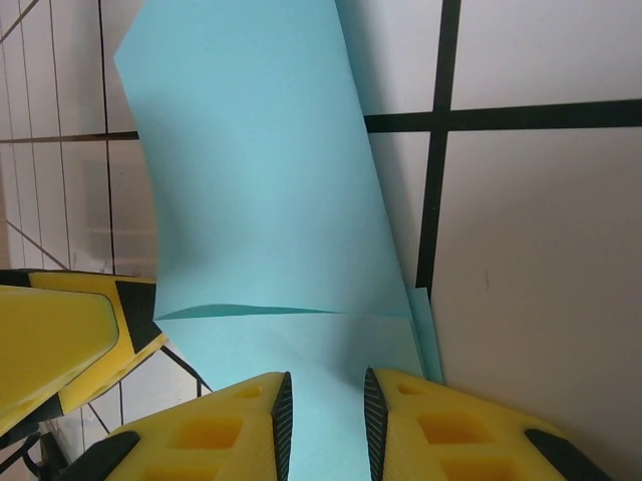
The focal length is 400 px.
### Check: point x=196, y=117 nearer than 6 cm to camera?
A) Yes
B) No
B

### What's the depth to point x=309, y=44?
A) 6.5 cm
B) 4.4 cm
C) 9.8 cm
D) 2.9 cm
C

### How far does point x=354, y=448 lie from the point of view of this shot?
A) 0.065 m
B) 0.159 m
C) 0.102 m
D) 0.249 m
C

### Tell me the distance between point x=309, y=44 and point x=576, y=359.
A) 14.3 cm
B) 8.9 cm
B

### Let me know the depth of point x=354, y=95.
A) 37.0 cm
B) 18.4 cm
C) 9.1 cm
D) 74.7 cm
C

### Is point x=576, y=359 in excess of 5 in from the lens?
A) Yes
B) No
B

